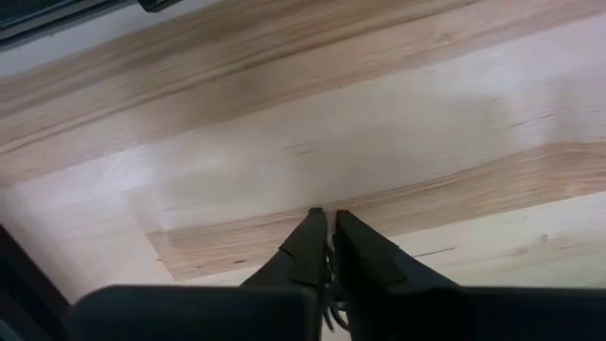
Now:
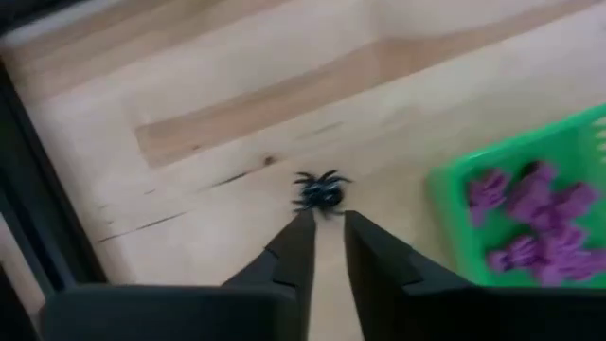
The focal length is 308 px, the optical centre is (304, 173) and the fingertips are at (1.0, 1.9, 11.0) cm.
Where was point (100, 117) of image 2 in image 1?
[94, 216]
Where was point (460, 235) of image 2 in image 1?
out of view
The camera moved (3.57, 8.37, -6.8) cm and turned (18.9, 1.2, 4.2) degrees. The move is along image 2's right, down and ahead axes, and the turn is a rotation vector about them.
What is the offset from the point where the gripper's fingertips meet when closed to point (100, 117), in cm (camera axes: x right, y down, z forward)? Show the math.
Match in image 1: (94, 216)
Lens distortion: small
With the camera's turn undone = (94, 216) rotated by (-18.9, -1.2, -4.2) degrees = (66, 349)
Disparity in y = 349 - 117 = 232 px
Pixels from centre = 349 - 173 = 176 px
Depth = (focal length · move down - pixels from centre · move ahead) / disparity = (308 · 8.37 - 176 · (-6.8)) / 232 = (2577.96 - (-1196.8)) / 232 = 3774.76 / 232 = 16.3 cm
Right of the camera = (x - centre x) · depth / focal length = (100 - 304) · 16.3 / 308 = -10.8 cm
Down from the camera = (y - centre y) · depth / focal length = (117 - 173) · 16.3 / 308 = -3.0 cm
Offset = (right, down, depth) - fingertips = (-10.8, -3.0, 16.3) - (1.0, 1.9, 11.0) = (-11.8, -4.9, 5.3) cm
Would closing now pinch that exact spot? no
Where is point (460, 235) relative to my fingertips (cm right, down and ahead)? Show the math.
Match in image 1: out of view, so can't triangulate
Depth by eye ≈ 17.0 cm
Right of the camera = (x - centre x) · depth / focal length = (460 - 304) · 17.0 / 308 = 8.6 cm
Down from the camera = (y - centre y) · depth / focal length = (235 - 173) · 17.0 / 308 = 3.4 cm
Offset = (right, down, depth) - fingertips = (8.6, 3.4, 17.0) - (1.0, 1.9, 11.0) = (7.6, 1.5, 6.0) cm
Would closing now pinch that exact spot? no
